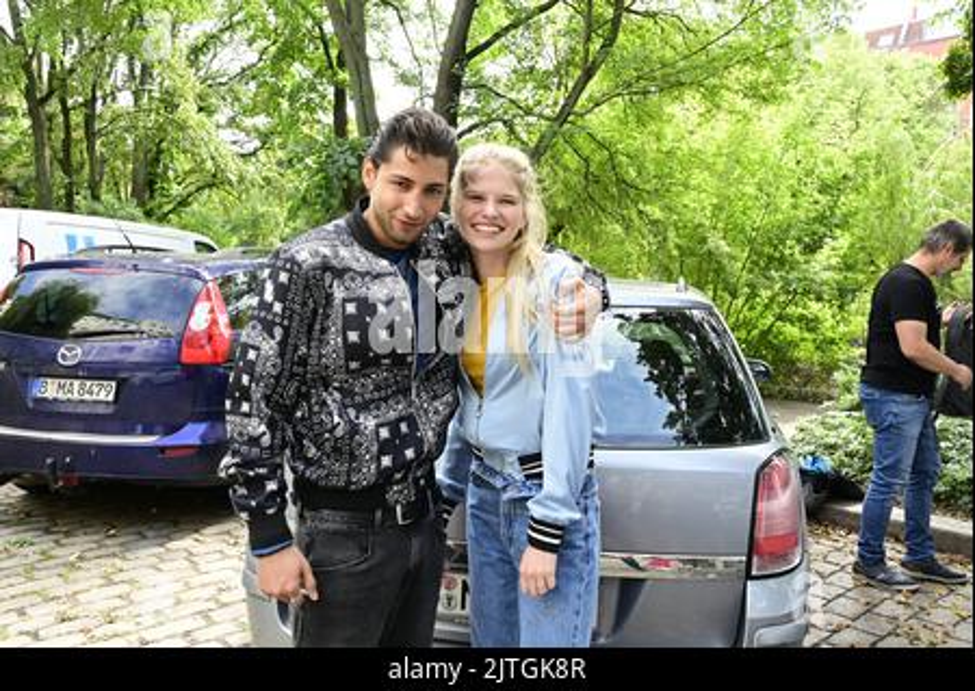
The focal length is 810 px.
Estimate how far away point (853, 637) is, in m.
3.551
